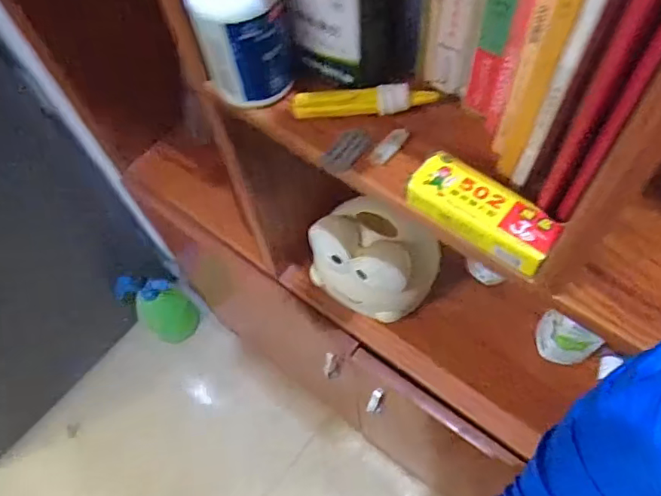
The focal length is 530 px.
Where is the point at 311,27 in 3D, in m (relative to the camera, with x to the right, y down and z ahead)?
(-0.013, -0.160, 0.389)

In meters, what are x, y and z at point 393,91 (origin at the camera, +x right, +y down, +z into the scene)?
(0.048, -0.117, 0.398)

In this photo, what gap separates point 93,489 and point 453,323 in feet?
3.651

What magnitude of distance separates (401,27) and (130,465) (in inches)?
53.36

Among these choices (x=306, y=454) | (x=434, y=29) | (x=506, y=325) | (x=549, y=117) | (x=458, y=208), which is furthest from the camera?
(x=306, y=454)

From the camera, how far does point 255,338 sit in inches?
55.49

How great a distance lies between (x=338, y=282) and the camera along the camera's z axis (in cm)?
69.7

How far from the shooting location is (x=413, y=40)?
0.399 metres

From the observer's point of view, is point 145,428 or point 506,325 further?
point 145,428

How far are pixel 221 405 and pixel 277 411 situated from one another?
154mm

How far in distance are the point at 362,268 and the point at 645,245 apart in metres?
0.348

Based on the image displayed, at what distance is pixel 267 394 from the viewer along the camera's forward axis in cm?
141.9

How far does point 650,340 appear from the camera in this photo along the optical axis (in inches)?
12.58

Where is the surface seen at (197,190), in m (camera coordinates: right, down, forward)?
(-0.216, -0.094, 0.883)

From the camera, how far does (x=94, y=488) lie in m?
1.379

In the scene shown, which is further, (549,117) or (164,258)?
(164,258)

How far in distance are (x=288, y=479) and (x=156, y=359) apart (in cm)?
48.4

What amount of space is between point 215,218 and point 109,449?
871 millimetres

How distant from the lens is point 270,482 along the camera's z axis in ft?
4.439

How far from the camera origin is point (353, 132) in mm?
404

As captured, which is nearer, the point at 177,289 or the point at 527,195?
the point at 527,195

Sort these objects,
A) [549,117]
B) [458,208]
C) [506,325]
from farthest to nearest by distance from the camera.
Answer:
[506,325]
[458,208]
[549,117]

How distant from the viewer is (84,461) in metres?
1.406
